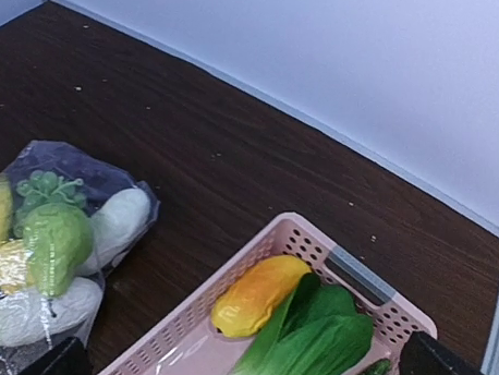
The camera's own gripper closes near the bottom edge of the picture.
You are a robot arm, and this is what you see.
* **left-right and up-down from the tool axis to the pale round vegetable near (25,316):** left: 8.0 in, then down: 6.2 in
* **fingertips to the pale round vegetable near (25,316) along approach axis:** 5.6 in
